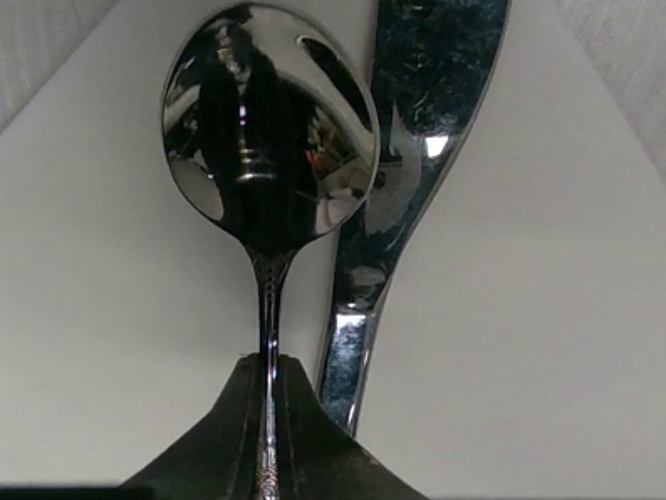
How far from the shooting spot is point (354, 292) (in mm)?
152

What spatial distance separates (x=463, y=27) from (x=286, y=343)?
8.3cm

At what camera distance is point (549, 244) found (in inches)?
5.73

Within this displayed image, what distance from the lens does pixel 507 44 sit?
4.74 inches

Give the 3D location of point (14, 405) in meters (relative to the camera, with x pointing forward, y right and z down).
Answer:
(0.176, -0.091, 0.044)

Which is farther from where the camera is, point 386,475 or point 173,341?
point 173,341

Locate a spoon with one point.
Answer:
[270, 123]

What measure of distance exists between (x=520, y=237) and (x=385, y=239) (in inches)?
1.14

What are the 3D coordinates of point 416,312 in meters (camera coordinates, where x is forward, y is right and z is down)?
(0.157, 0.020, 0.015)

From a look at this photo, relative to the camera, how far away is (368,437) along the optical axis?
18.4 centimetres

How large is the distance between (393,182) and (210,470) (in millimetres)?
72

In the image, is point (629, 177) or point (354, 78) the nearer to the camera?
point (354, 78)

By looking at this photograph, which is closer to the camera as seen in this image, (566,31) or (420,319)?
(566,31)

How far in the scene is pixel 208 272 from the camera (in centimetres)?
14.9

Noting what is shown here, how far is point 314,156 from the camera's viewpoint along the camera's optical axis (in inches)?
4.37

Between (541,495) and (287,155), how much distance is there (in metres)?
0.15

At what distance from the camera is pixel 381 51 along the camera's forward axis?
11.8 cm

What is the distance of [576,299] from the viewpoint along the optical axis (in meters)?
0.15

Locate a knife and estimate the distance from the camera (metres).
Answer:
(416, 140), 0.129 metres
